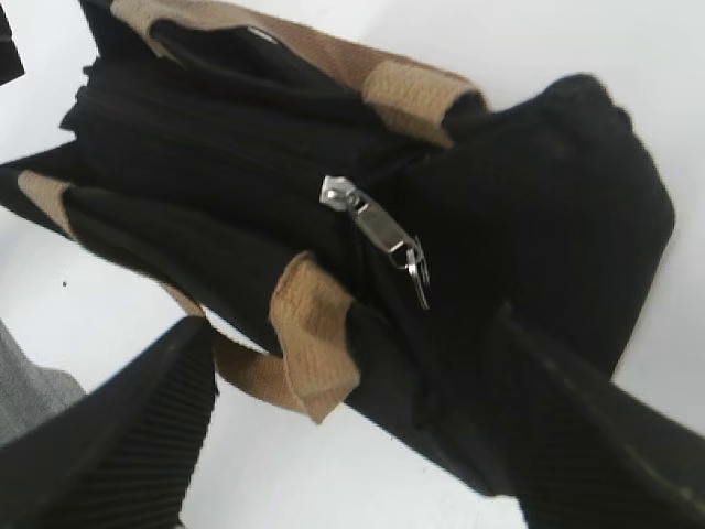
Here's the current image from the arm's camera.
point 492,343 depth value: 0.11 metres
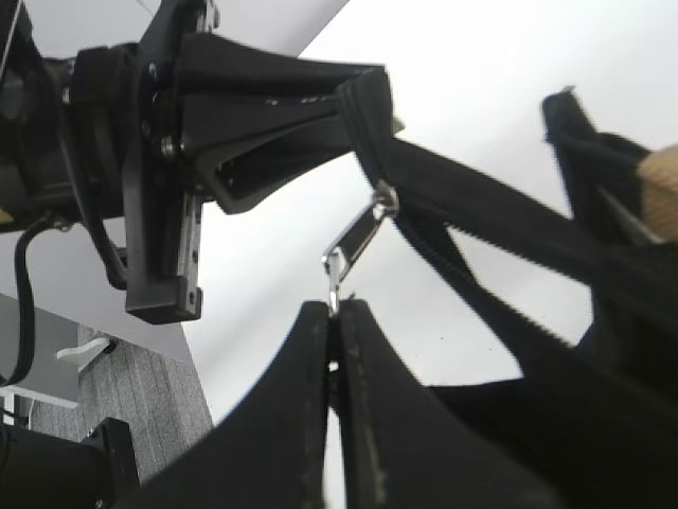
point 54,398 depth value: 1.62 metres
